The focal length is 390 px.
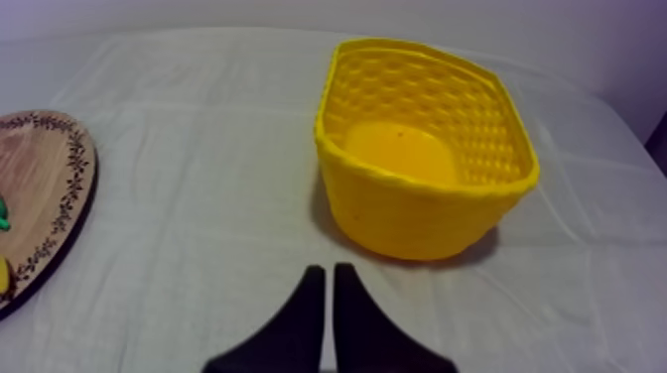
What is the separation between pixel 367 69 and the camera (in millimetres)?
399

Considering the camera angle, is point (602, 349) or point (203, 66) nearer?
point (602, 349)

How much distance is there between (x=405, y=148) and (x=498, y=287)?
0.184 m

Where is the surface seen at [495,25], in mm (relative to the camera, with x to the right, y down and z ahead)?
(267, -289, 603)

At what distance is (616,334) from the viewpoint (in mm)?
295

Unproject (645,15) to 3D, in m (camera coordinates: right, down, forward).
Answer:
(0.622, -0.358, 0.559)

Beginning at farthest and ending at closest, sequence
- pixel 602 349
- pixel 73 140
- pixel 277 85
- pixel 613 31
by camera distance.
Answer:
pixel 613 31, pixel 277 85, pixel 73 140, pixel 602 349

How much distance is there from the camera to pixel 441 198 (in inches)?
9.69

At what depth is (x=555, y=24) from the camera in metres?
0.595

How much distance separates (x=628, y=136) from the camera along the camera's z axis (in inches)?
23.19

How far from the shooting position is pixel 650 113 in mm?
741

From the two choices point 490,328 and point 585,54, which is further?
point 585,54

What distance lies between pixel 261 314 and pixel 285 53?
0.396 m

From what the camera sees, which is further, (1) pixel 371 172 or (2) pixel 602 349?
(2) pixel 602 349

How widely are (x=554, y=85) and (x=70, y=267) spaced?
0.787m

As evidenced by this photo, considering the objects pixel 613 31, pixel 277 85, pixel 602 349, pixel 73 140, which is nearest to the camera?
pixel 602 349

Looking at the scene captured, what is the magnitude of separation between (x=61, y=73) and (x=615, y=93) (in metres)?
1.065

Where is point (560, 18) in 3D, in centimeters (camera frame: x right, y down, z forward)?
(40.0, -31.6, 58.5)

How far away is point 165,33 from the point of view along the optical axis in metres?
0.540

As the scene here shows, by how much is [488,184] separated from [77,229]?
1.247ft

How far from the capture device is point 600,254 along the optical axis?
0.366m

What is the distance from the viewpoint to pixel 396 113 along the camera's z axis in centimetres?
44.3

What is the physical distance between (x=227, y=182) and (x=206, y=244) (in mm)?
72
